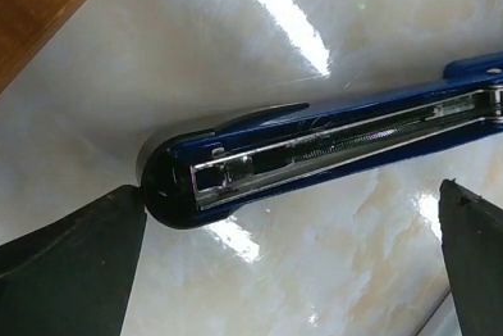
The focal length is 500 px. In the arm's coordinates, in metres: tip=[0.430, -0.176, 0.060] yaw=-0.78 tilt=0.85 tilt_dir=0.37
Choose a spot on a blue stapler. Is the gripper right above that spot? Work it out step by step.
Blue stapler: at (201, 173)
Where the gripper would land: (281, 192)
Offset right in the picture ≈ -0.025 m
Offset up in the picture ≈ 0.009 m
Picture right, in the arm's axes = (cos(yaw), sin(yaw)) = (cos(-0.78), sin(-0.78)) = (0.711, -0.703)
Picture up, in the arm's axes = (-sin(yaw), cos(yaw)) = (0.703, 0.711)
Move = offset right × picture right + offset up × picture up = -0.025 × (0.711, -0.703) + 0.009 × (0.703, 0.711) = (-0.011, 0.024) m
New position = tip + move = (0.430, -0.176) + (-0.011, 0.024) = (0.419, -0.152) m
Distance to move = √((-0.011)² + 0.024²) = 0.026 m
Lined up (within 0.02 m)? 0.026 ≥ 0.02, so no
